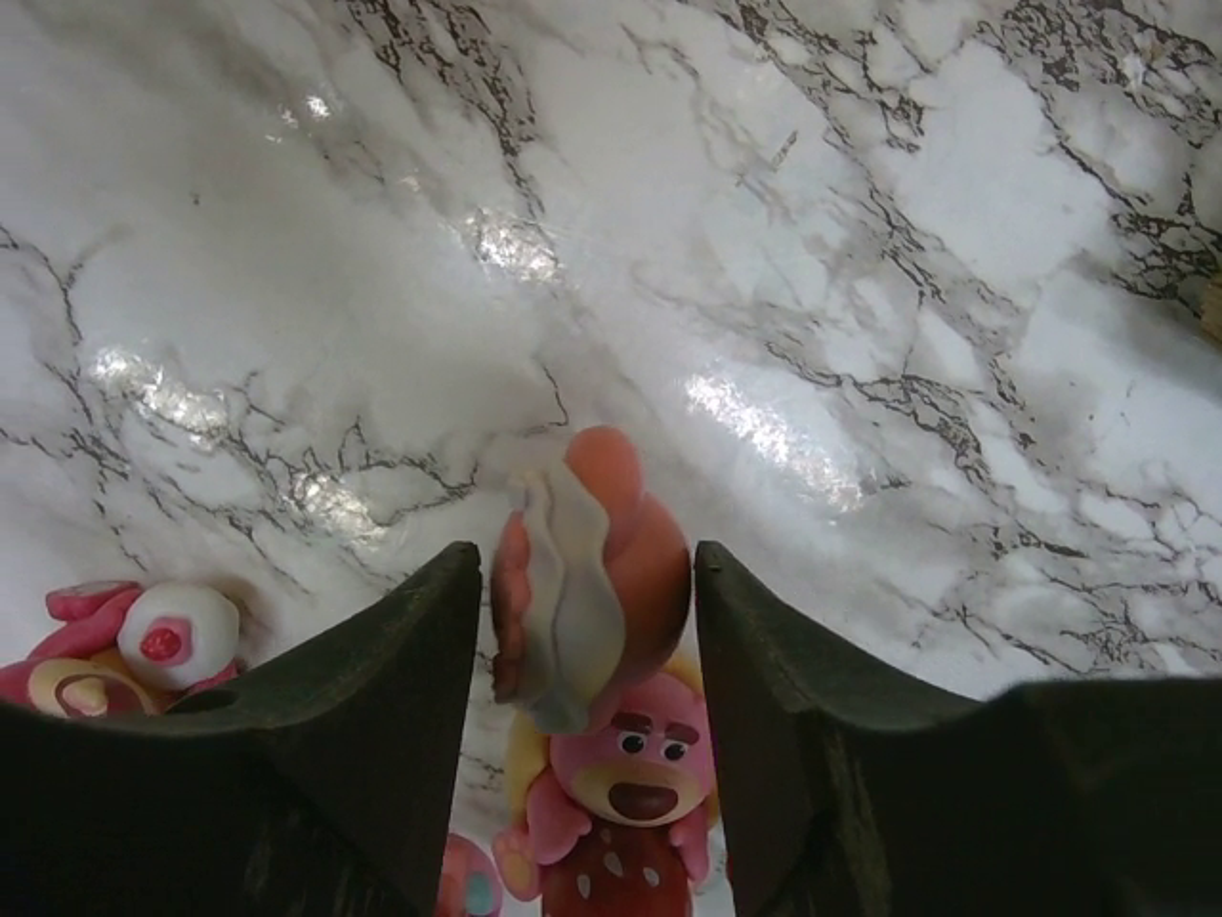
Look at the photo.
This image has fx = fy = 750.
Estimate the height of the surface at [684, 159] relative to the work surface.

0.0 centimetres

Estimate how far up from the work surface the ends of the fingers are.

3.2 centimetres

